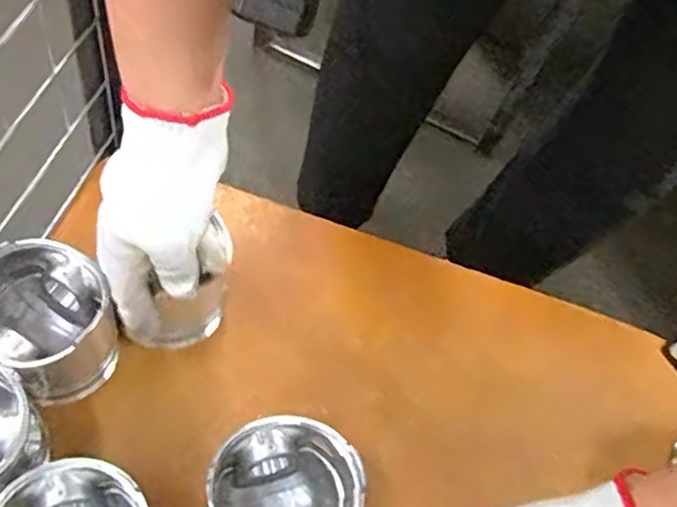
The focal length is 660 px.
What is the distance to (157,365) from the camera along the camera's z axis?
1.562ft

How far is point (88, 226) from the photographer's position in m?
0.534

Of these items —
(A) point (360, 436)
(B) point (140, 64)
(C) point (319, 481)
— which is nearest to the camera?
(B) point (140, 64)

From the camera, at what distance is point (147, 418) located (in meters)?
0.458

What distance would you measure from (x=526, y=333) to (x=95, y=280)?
334 millimetres

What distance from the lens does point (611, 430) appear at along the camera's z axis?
19.43 inches

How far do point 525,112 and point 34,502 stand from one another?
81.2 cm

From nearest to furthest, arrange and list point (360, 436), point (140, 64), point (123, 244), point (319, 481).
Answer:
point (140, 64) → point (123, 244) → point (319, 481) → point (360, 436)

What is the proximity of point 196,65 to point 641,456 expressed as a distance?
16.19 inches

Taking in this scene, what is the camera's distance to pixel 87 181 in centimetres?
53.6

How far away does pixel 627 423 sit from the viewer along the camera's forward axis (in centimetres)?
49.4

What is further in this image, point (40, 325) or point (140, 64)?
point (40, 325)

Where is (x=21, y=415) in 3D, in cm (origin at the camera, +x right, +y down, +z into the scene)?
(-18.6, 9.5, 36.4)

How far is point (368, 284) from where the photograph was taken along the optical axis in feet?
1.808

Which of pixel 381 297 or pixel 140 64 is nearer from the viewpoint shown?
pixel 140 64

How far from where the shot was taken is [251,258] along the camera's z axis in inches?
20.92

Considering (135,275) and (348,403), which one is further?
(348,403)

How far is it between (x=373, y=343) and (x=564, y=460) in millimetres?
161

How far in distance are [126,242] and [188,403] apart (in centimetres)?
15.8

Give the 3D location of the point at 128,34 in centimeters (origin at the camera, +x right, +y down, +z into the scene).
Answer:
(-9.7, -10.0, 30.6)

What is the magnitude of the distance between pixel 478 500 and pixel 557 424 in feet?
0.283

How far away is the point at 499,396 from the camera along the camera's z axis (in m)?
0.515

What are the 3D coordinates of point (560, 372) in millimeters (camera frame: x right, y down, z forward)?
(168, 94, 523)
